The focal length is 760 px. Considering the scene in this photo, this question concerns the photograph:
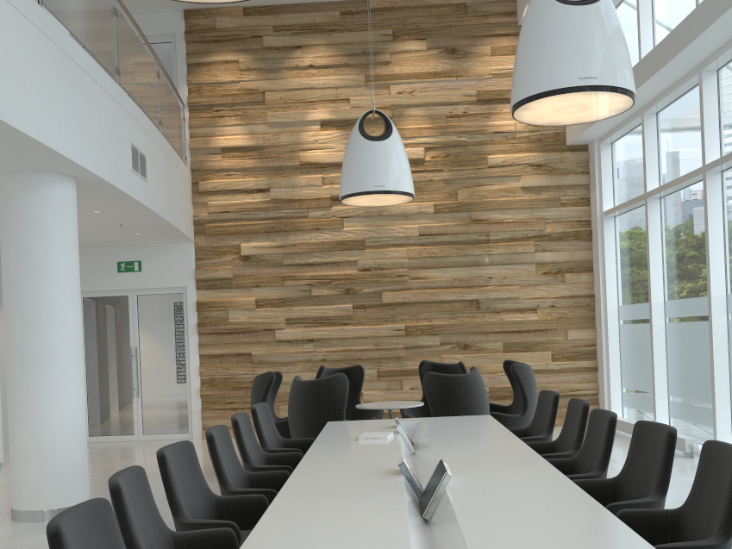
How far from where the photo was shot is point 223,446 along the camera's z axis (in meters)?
4.91

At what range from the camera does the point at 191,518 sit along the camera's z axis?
3.85 m

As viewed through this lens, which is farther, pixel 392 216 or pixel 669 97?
pixel 392 216

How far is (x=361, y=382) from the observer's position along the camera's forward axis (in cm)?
1021

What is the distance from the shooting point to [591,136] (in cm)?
1132

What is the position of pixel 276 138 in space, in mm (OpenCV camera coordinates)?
(-1385, -2098, 12094)

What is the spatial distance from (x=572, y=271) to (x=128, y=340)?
23.0 feet

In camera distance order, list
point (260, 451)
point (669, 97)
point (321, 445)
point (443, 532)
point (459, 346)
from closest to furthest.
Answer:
point (443, 532), point (321, 445), point (260, 451), point (669, 97), point (459, 346)

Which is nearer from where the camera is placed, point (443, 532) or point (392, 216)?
point (443, 532)

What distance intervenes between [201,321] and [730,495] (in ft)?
32.2

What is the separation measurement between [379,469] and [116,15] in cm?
611

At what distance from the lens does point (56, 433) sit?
22.2ft

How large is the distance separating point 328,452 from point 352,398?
5.09 m

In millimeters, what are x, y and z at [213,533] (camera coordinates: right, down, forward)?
(-729, 1234, 3585)

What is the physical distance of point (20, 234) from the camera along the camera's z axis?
6857 mm

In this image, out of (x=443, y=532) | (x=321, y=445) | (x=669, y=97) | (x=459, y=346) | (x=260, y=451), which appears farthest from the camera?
(x=459, y=346)

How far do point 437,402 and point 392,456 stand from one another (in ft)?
8.57

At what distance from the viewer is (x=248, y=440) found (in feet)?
18.7

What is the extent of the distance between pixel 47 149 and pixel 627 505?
5.04 meters

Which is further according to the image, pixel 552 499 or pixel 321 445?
pixel 321 445

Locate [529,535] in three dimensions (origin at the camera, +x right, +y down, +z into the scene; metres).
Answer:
(0.62, 0.99, 2.82)

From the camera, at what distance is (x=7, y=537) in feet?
20.2

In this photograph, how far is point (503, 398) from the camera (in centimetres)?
1157
